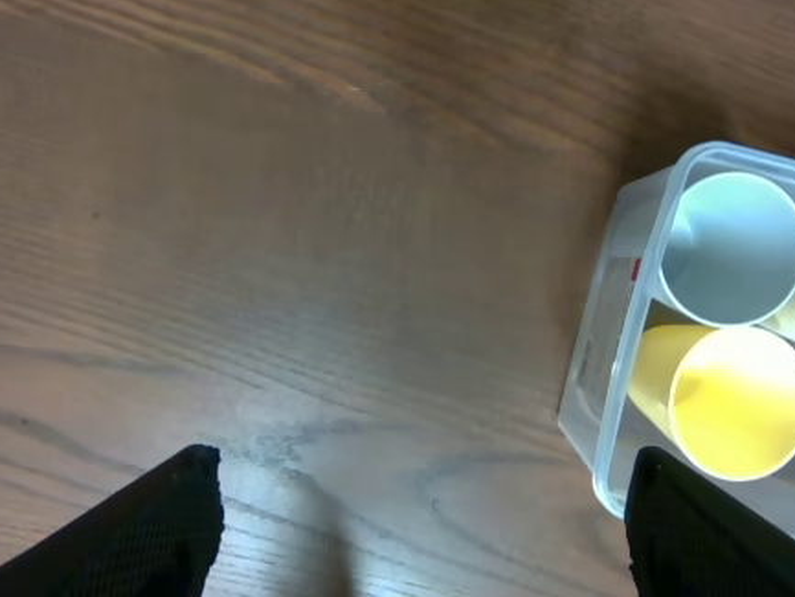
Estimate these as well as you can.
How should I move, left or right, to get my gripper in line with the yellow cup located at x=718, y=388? Should be right.
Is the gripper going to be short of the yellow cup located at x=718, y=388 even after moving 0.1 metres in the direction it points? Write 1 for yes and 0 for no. 1
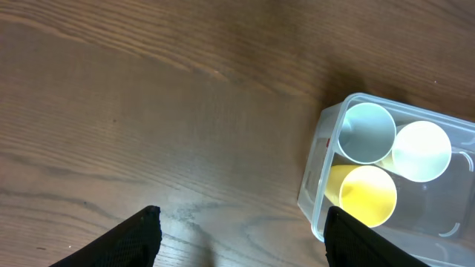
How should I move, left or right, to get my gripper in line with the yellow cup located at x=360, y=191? Should be right.
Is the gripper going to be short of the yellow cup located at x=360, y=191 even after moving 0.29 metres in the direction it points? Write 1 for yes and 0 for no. 0
